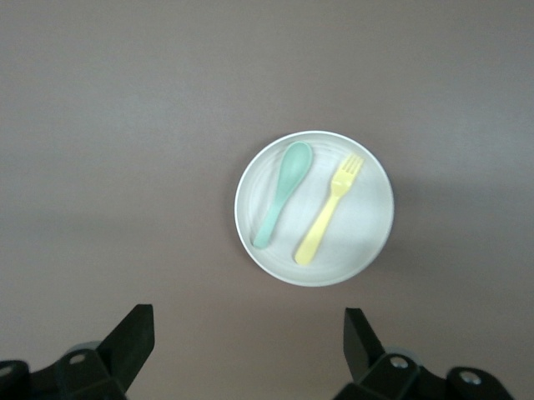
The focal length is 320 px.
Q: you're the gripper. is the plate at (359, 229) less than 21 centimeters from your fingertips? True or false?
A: False.
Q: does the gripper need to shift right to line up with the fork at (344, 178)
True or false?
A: True.
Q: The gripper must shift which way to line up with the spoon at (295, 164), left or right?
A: right
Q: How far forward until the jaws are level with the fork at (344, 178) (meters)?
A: 0.260
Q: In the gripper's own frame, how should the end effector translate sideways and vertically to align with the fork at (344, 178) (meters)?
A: 0.106 to the right and 0.072 up
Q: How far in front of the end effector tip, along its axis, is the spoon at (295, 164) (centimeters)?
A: 25.2
